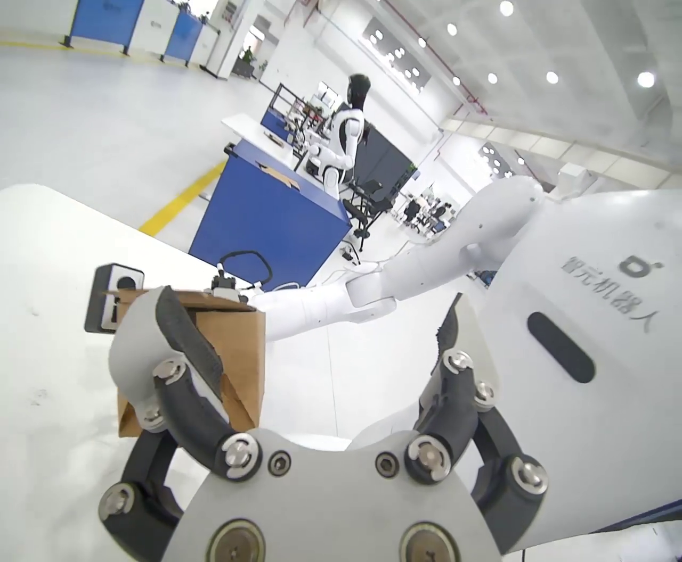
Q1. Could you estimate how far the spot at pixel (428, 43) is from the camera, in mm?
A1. Measured from the camera, the spot at pixel (428, 43) is 5172mm away.

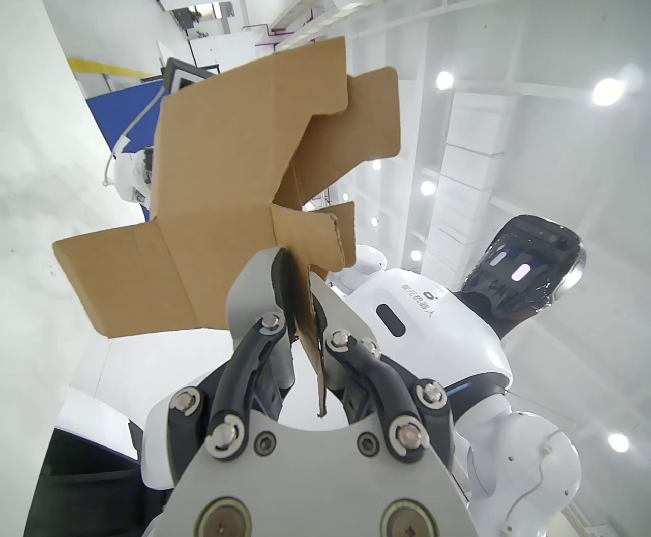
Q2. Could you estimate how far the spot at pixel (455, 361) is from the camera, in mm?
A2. Measured from the camera, the spot at pixel (455, 361) is 349mm away.

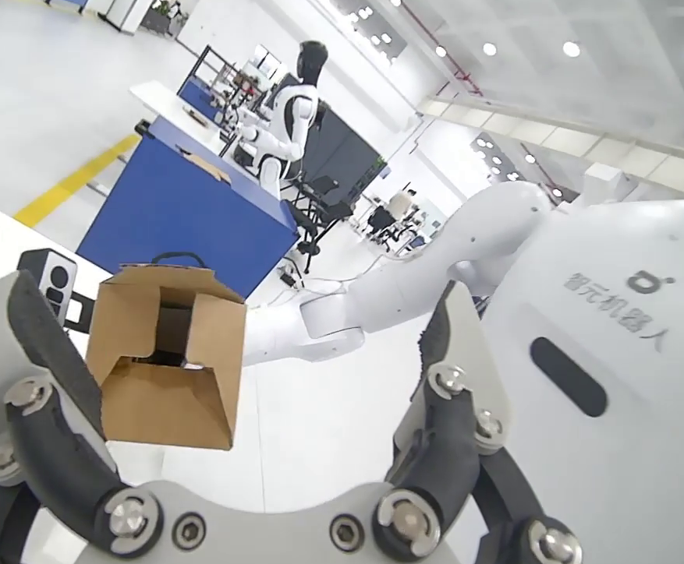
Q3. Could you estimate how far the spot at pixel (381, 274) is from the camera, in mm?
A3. Measured from the camera, the spot at pixel (381, 274) is 563mm away.

